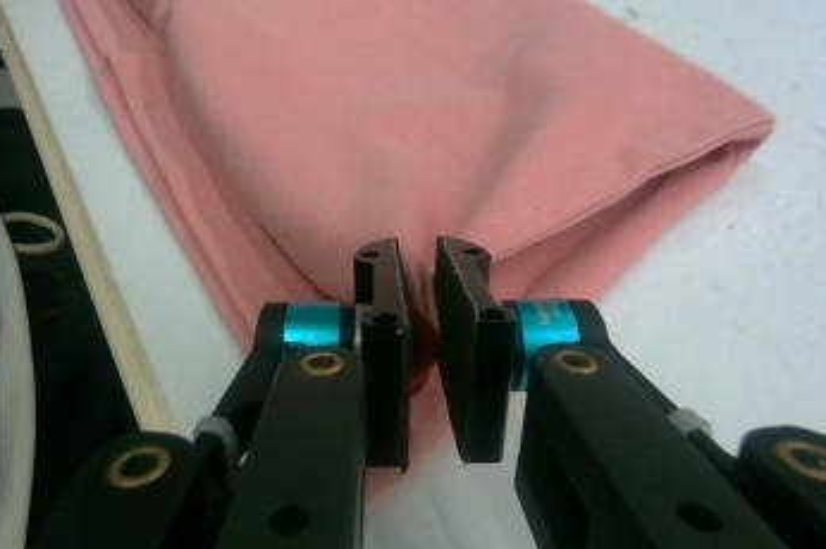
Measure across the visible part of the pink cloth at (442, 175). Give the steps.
True size ≈ 19.4 cm
Edges: (142, 175), (729, 175)
Size in the image = 729 - 142 = 587 px
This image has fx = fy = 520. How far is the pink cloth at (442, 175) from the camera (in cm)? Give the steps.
Depth = focal length * true size / size in the image = 520 * 19.4 / 587 = 17.2 cm
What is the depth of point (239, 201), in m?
0.158
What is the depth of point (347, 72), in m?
0.184
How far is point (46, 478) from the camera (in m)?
0.179
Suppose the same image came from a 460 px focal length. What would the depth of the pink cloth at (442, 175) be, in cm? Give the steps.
Depth = focal length * true size / size in the image = 460 * 19.4 / 587 = 15.2 cm
